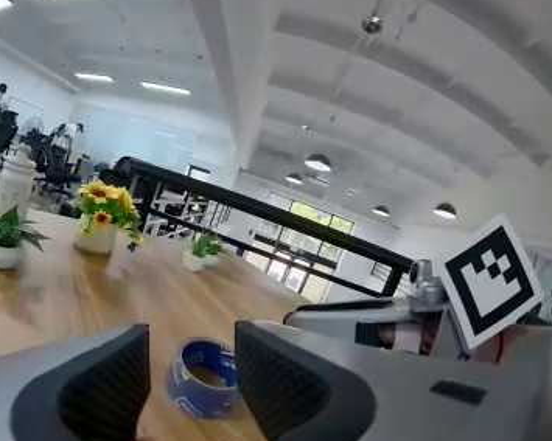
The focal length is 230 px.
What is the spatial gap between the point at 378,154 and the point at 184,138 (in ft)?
15.17

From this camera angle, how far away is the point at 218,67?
1945 mm

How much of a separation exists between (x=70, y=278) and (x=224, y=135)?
5.38 meters

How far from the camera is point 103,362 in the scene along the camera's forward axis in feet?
0.17

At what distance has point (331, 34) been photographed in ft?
9.61

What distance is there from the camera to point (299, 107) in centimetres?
482.8

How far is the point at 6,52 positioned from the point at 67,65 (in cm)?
172.0

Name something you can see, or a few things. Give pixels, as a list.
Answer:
- tape (206,378)

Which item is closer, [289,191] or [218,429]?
[218,429]

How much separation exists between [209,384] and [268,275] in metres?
0.66

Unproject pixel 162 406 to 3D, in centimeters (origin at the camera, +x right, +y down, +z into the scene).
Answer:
(-10.2, 19.9, 19.0)

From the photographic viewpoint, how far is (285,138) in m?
5.89

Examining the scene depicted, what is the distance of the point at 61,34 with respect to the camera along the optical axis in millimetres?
2664

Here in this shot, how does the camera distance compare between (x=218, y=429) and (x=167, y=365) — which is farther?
(x=167, y=365)

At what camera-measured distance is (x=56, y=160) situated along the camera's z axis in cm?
255.2

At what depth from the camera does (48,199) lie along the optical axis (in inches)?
102.60

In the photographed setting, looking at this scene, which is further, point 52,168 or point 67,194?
point 67,194

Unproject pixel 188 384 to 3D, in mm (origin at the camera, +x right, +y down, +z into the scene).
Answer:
(-76, 170, 201)
